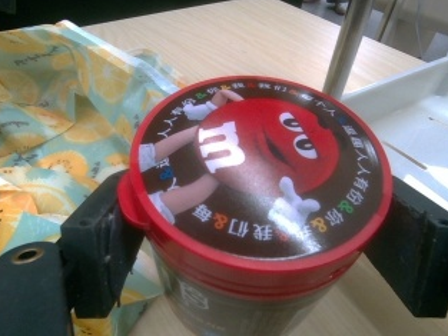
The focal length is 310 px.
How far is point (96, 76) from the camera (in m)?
0.251
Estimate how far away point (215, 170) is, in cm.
7.4
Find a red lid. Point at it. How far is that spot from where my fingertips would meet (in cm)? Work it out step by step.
Where the fingertips would meet: pixel (244, 182), depth: about 11.2 cm
Red lid: pixel (256, 182), depth: about 7.3 cm
Ahead = object depth - fingertip depth = 7.3 - 11.2 = -3.9 cm
Right of the fingertips: about 0.0 cm
Down from the fingertips: about -0.2 cm
Straight-line distance = sqrt(ahead^2 + right^2 + down^2) = sqrt((-3.9)^2 + 0.0^2 + (-0.2)^2) = 3.9 cm
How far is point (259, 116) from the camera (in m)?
0.086
